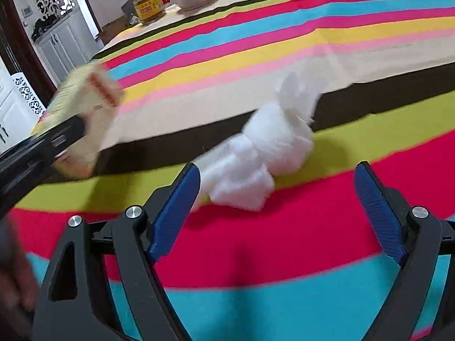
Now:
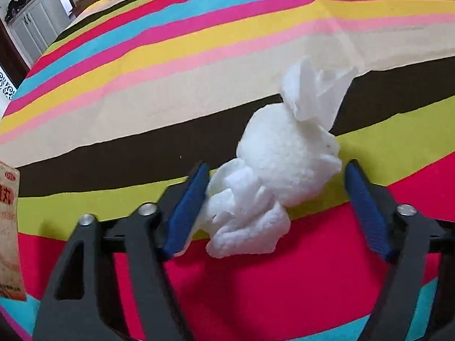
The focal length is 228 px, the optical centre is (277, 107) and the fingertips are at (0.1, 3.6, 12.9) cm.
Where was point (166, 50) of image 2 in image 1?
[193, 72]
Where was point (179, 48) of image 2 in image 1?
[204, 70]
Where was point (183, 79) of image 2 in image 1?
[207, 93]
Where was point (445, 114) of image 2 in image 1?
[420, 113]
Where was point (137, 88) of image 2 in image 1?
[169, 100]
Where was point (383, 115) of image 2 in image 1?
[360, 115]
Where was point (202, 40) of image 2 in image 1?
[223, 64]
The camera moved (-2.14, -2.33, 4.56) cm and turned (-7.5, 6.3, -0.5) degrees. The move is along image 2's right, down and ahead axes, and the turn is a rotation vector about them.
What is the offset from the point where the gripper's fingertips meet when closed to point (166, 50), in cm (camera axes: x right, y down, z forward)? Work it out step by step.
Same point in image 1: (193, 72)
Lens distortion: too large to triangulate
Depth ≈ 22.4 cm
Right of the camera ≈ -12.2 cm
Down from the camera ≈ -6.2 cm
From the fingertips = (right, down, depth) - fingertips = (-12.2, -6.2, 22.4) - (0.1, 3.6, 12.9) = (-12.3, -9.8, 9.5) cm
Would the fingertips close on that exact spot? no
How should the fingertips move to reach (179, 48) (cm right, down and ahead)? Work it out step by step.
Same point in image 1: (204, 70)
Lens distortion: too large to triangulate
Depth ≈ 22.1 cm
Right of the camera ≈ -10.5 cm
Down from the camera ≈ -6.2 cm
From the fingertips = (right, down, depth) - fingertips = (-10.5, -6.2, 22.1) - (0.1, 3.6, 12.9) = (-10.6, -9.8, 9.2) cm
Would the fingertips close on that exact spot? no
